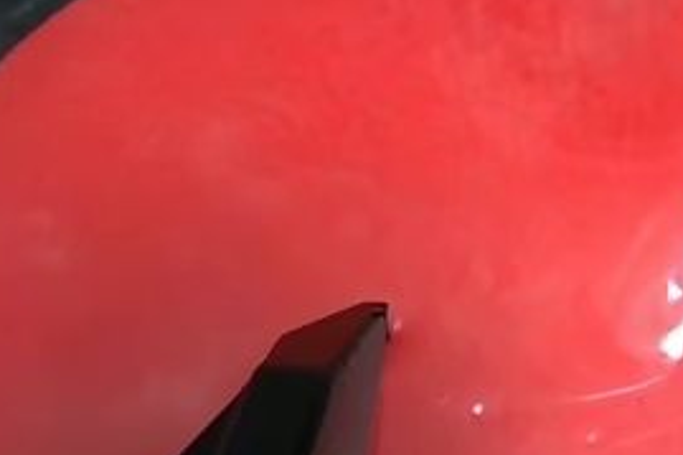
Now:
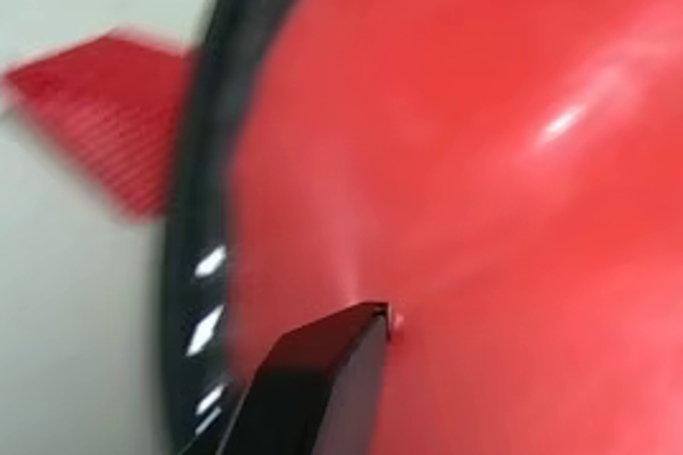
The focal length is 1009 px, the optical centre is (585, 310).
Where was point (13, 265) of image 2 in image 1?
out of view
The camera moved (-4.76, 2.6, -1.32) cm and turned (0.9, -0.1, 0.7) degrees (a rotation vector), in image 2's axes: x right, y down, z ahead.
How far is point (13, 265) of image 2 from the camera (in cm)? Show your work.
Match in image 1: out of view, so can't triangulate
Depth by eye ≈ 15.1 cm
